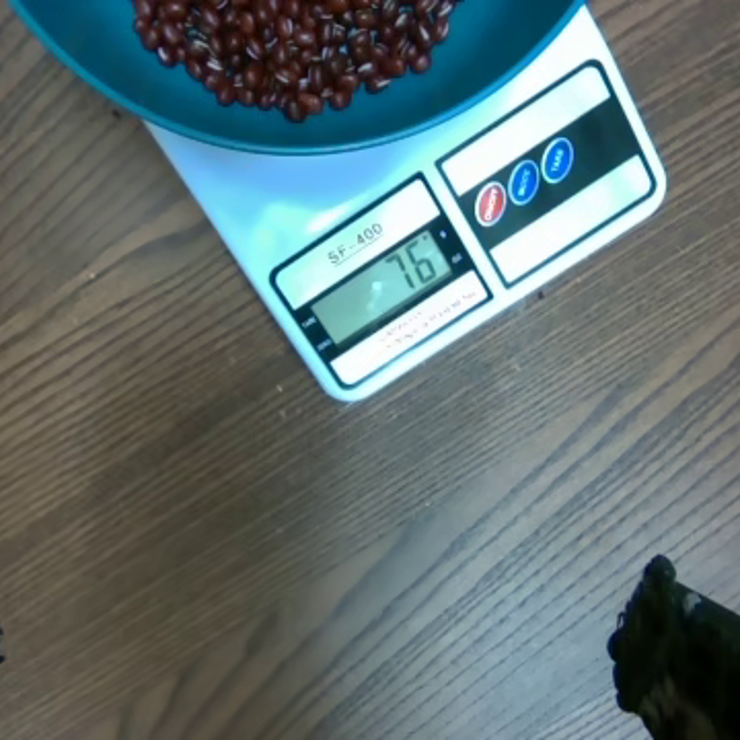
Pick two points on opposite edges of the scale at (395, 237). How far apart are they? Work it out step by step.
Physical span ≈ 15.2 cm
Edges: (244, 270), (603, 41)
Span in the image = √((603 - 244)² + (270 - 41)²) = 426 px
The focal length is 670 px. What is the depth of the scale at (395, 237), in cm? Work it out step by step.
Depth = focal length · physical span / span in the image = 670 · 15.2 / 426 = 23.9 cm
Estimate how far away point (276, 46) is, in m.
0.208
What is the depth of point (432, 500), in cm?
28.7
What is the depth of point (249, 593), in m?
0.293
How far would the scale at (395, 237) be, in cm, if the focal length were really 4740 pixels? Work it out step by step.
Depth = focal length · physical span / span in the image = 4740 · 15.2 / 426 = 169.1 cm
